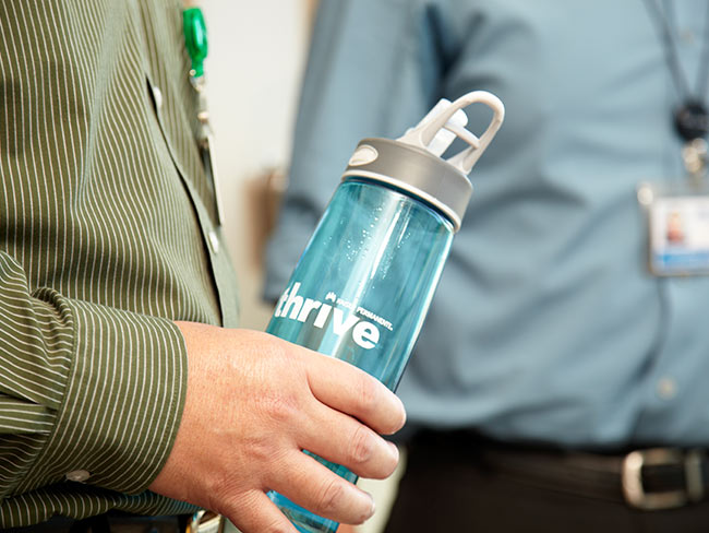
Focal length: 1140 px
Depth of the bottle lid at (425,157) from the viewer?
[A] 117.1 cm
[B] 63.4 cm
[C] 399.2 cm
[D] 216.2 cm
B

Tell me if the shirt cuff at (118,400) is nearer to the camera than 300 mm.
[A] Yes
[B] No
B

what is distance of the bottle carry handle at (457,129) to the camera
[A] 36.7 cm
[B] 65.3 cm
B

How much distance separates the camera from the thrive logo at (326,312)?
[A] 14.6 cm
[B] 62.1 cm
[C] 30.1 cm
B

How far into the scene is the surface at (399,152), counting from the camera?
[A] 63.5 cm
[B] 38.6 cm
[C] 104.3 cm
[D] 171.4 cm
A

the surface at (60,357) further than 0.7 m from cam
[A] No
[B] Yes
A

